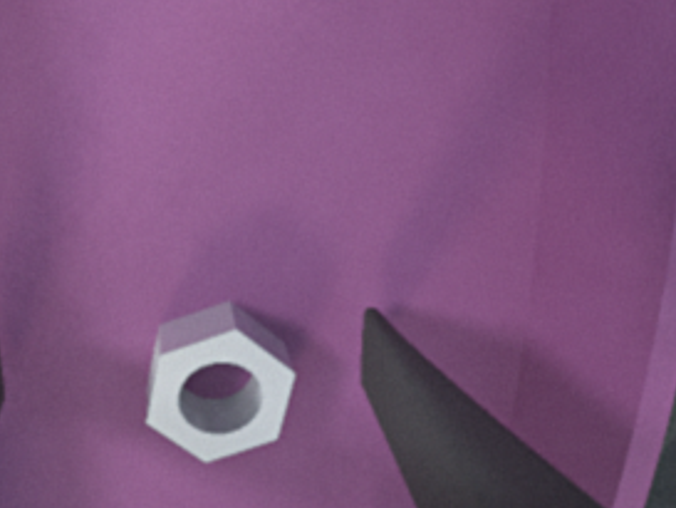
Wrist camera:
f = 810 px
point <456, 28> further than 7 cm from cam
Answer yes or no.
Yes

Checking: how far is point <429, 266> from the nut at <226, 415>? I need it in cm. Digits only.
5.1

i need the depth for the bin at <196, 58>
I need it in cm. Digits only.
14.1

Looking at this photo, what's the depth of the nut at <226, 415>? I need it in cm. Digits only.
16.0

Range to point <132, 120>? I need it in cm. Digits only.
14.2

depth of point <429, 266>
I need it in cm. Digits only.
16.5

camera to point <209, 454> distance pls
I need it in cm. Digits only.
15.4

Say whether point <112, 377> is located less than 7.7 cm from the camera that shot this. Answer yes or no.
No

